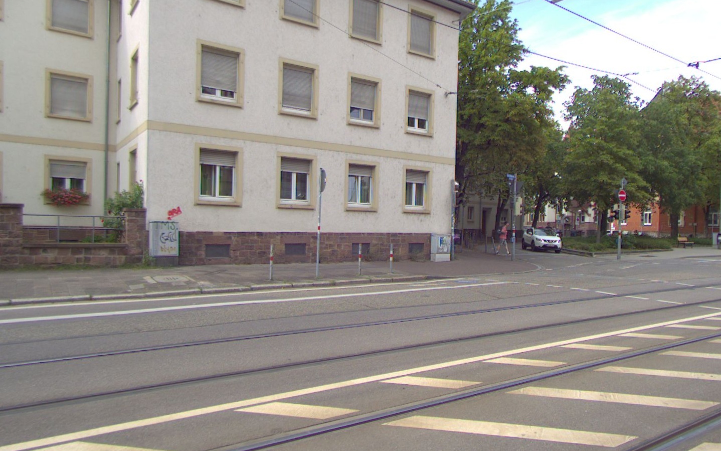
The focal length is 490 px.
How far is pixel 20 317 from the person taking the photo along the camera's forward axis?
698 cm

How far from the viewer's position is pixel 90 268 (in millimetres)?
12479

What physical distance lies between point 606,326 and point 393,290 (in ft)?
14.4

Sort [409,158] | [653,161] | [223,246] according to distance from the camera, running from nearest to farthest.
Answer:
[223,246] → [409,158] → [653,161]

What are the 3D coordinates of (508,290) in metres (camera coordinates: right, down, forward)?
(3.31, 1.40, 11.10)

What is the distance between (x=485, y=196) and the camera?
2293 inches

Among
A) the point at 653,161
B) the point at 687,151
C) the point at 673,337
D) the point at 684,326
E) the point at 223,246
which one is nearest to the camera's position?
the point at 673,337

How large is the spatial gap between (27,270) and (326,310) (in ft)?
26.4

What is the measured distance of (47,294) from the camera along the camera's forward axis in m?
9.40

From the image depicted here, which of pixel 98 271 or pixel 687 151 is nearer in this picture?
pixel 98 271

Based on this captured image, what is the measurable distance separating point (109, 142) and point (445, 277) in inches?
541

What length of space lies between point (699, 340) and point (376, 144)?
43.9 feet

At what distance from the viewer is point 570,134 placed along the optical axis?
37659mm

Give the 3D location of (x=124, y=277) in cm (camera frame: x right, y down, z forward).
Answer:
(-540, 114, 1125)

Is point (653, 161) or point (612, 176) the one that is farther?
point (653, 161)

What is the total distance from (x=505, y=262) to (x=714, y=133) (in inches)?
1503

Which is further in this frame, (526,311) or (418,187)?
(418,187)

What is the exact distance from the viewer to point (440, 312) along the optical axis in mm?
8228

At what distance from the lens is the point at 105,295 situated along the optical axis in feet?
31.5

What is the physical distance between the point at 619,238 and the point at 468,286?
28938mm

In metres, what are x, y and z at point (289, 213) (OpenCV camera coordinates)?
(-2.43, -0.39, 16.69)

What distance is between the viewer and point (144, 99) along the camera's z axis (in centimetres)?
1400

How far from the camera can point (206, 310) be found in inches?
311
